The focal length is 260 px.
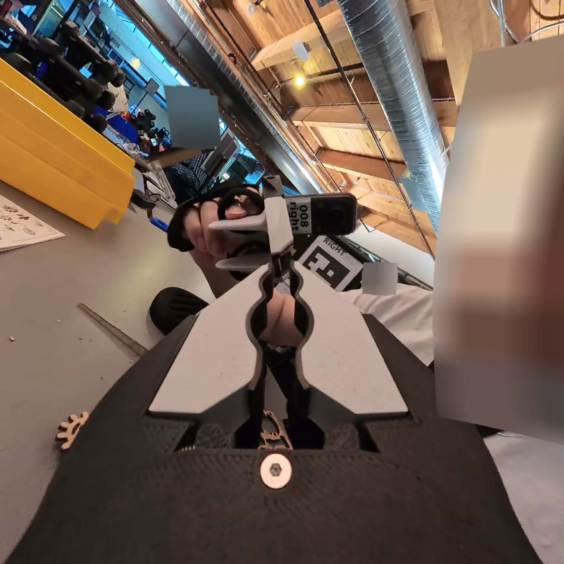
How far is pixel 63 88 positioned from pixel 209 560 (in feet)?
3.881

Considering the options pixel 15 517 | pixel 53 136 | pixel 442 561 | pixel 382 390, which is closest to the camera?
pixel 442 561

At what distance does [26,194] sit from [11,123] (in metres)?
0.082

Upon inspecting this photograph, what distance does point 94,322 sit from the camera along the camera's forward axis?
9.51 inches

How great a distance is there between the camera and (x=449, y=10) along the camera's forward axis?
1.927 m

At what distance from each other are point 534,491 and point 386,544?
30.9 cm

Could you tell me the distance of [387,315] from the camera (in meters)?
0.424

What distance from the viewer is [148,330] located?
0.288m

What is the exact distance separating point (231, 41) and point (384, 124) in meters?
3.451

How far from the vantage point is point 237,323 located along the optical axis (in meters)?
0.091

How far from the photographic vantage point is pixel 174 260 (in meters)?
0.543

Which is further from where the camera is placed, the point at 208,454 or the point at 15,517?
the point at 15,517

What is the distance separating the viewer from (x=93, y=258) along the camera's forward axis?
1.088ft

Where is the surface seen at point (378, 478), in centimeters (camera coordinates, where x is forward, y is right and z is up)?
(4.8, 1.8, -3.7)

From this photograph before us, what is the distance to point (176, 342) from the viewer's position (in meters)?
0.084

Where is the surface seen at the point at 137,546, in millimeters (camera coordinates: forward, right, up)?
(41, -23, -42)

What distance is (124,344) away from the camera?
9.60 inches

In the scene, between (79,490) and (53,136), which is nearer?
(79,490)

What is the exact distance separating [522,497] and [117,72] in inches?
52.08

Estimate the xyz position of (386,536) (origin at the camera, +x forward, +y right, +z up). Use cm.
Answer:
(4.1, 1.7, -4.1)

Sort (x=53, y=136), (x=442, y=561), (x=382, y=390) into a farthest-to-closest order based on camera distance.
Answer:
(x=53, y=136) → (x=382, y=390) → (x=442, y=561)

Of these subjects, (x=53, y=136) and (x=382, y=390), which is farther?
(x=53, y=136)

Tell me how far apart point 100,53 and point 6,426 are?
1108 millimetres
